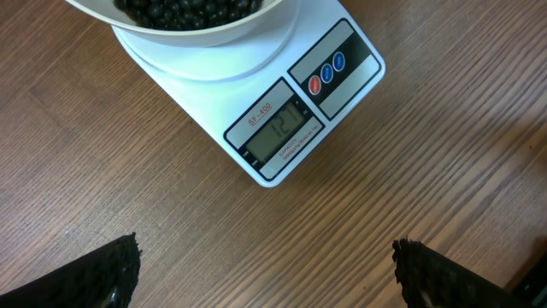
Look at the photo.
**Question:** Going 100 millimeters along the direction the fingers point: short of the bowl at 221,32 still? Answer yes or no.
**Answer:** No.

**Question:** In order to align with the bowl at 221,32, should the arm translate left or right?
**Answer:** Left.

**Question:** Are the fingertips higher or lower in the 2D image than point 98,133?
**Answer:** Lower.

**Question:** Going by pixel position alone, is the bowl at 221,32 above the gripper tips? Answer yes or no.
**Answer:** Yes.

